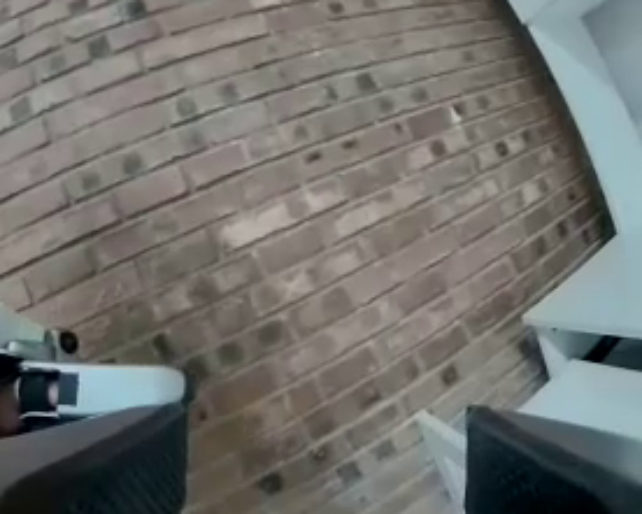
Tell me how far it is between the surface at (229,8) and the surface at (350,450). (in inches) Answer in a sentence.
That's roughly 33.5 inches.
How far away does the surface at (491,261) sit from the point where this was shot? (in inches) Tell me briefly.
Close to 27.3 inches.
What's the range from the camera to the surface at (345,459)? (in inches) Tell me briefly.
23.2 inches or so.
How far is the surface at (559,494) from where the picture was taken? (in inches) Tell me briefly.
Close to 2.0 inches.
Is the surface at (198,329) or the surface at (422,368) the nearer one? Answer in a sentence.
It's the surface at (198,329).
For this image, determine the depth of the surface at (229,8). (in inches) Tell me briefly.
Close to 22.4 inches.
